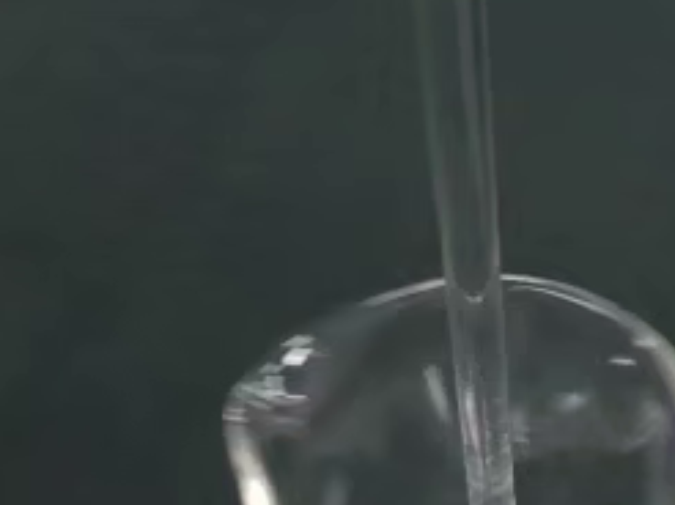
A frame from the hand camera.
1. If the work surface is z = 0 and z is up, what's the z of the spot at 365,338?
Its height is 3.5 in.
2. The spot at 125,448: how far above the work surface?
Its height is 0.0 in.
